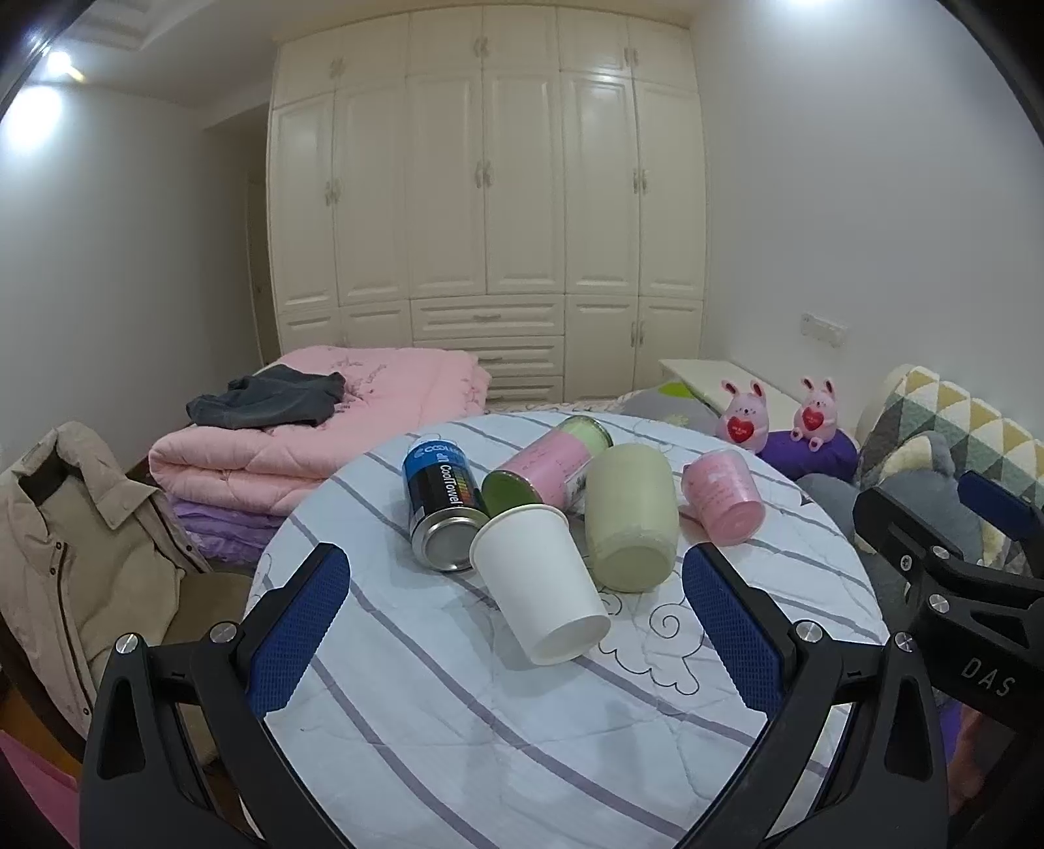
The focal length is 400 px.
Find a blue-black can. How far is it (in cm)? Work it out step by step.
Location: (442, 503)
Endpoints: (410, 509), (482, 502)
Apparent size = √((482 - 410)² + (509 - 502)²) = 72 px
Actual size ≈ 5.5 cm
Distance = focal length × actual size / apparent size = 400 × 5.5 / 72 = 30.6 cm
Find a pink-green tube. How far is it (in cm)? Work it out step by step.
Location: (545, 461)
Endpoints: (529, 445), (573, 506)
Apparent size = √((573 - 529)² + (506 - 445)²) = 75 px
Actual size ≈ 6.4 cm
Distance = focal length × actual size / apparent size = 400 × 6.4 / 75 = 34.1 cm
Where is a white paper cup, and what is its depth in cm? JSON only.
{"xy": [539, 582], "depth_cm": 21.6}
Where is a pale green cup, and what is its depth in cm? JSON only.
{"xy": [630, 516], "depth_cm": 26.2}
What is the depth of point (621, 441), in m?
0.488
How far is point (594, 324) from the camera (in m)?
2.019
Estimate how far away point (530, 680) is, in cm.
20.5
